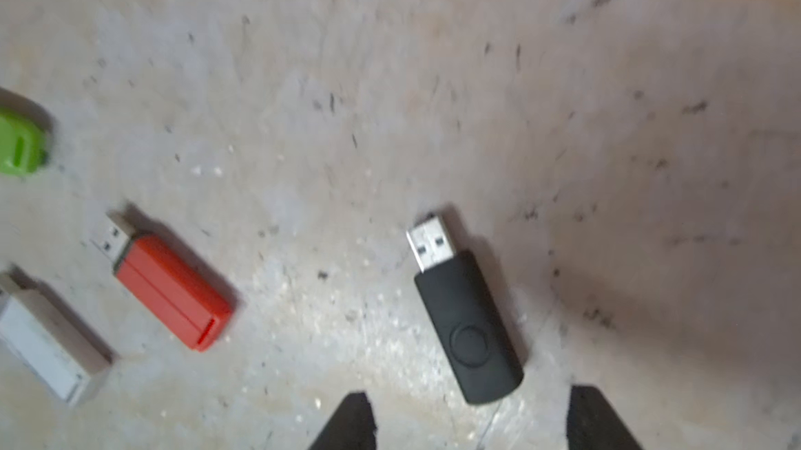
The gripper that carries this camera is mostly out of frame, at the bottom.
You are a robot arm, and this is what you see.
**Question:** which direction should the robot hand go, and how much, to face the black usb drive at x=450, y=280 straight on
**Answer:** left: 5 millimetres, then up: 1 millimetre

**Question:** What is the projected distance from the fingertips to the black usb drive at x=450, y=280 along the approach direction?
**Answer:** roughly 43 millimetres

